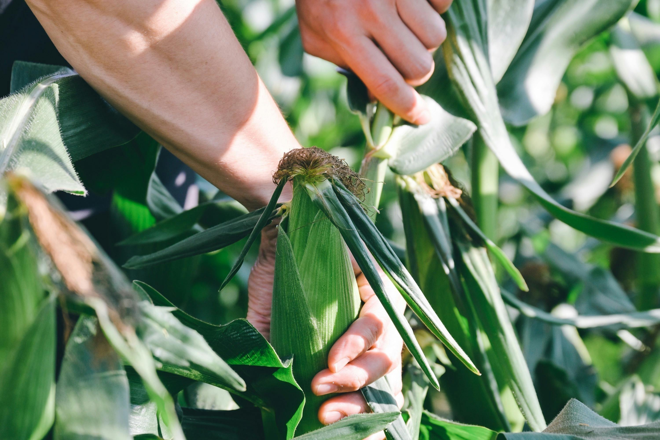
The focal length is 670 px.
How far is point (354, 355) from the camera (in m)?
0.487
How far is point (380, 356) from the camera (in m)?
0.511
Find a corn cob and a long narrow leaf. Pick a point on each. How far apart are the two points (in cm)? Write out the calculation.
Corn cob: pixel (310, 294), depth ≈ 48.3 cm
Long narrow leaf: pixel (368, 269), depth ≈ 44.7 cm
Gap across the image ≈ 4.5 cm
Depth gap = 48.3 − 44.7 = 3.6 cm
Straight-line distance = √(gap across the image² + depth gap²) = √(4.5² + 3.6²) = 5.8 cm
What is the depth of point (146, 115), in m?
0.540
